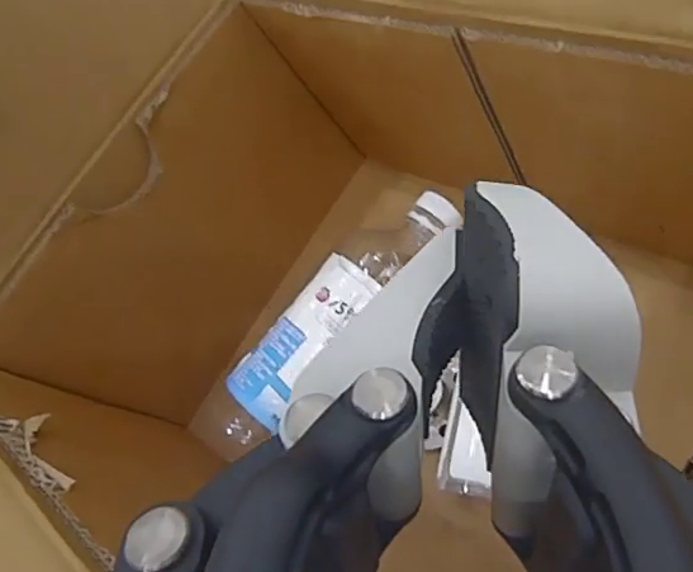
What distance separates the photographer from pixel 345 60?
31.2 cm

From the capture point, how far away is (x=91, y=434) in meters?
0.316

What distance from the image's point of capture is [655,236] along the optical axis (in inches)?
11.34

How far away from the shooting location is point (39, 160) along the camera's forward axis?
293mm

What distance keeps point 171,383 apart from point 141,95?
171mm

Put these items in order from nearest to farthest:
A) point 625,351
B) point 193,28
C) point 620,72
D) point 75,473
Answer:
point 625,351 < point 620,72 < point 75,473 < point 193,28

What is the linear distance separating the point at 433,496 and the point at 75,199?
0.742ft

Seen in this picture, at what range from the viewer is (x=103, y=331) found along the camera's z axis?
34.7 cm

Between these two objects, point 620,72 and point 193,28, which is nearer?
point 620,72

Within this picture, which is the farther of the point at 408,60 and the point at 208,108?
the point at 208,108

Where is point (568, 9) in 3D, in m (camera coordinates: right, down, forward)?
(0.075, -0.096, 0.195)

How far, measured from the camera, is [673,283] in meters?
0.295

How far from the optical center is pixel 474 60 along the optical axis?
0.802 feet

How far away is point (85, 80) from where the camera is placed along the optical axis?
29.3 centimetres

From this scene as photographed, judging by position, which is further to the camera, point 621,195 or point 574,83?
point 621,195

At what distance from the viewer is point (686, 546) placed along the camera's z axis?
0.063 m

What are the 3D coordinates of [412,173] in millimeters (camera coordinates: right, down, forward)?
(41, -74, 405)

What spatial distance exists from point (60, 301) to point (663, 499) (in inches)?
12.21

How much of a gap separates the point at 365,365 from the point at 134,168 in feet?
0.842

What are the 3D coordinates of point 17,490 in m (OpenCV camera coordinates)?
(-0.114, 0.071, 0.241)

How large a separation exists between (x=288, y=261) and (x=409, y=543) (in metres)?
0.192

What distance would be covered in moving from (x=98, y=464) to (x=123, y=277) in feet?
0.318

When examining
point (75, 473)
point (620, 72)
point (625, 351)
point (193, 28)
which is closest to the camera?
point (625, 351)
